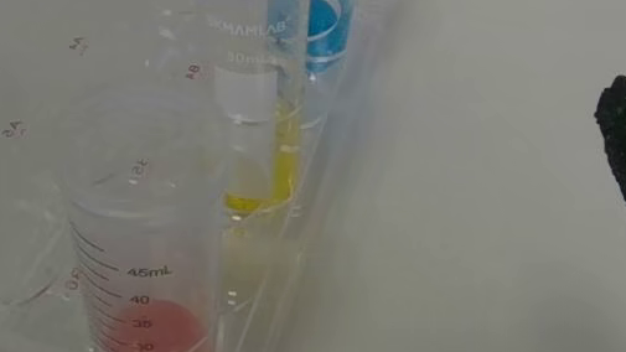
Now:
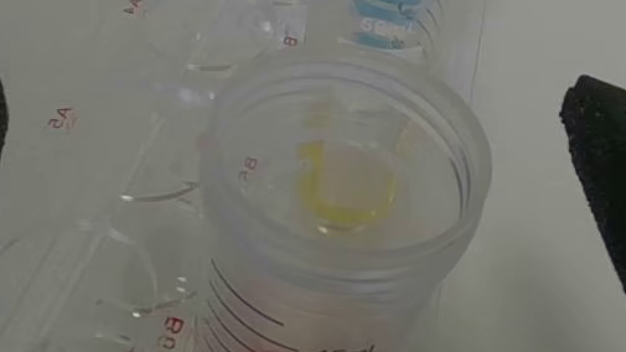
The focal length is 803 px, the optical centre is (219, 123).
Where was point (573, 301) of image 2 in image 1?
[454, 278]
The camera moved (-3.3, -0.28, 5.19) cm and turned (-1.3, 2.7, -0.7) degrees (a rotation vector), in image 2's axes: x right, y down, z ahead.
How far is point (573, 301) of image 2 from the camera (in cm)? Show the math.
Same point in image 1: (454, 278)
Lens distortion: small
Corrected for the turn = (454, 278) rotated by (1.3, -2.7, 0.7) degrees = (411, 260)
Disparity in x = 411 - 573 = -162 px
Pixels from centre = 411 - 219 = 192 px
Depth = (focal length × move right - pixels from centre × move ahead) / disparity = (803 × (-3.3) - 192 × 5.19) / (-162) = (-2649.9 - 996.48) / (-162) = -3646.38 / (-162) = 22.5 cm
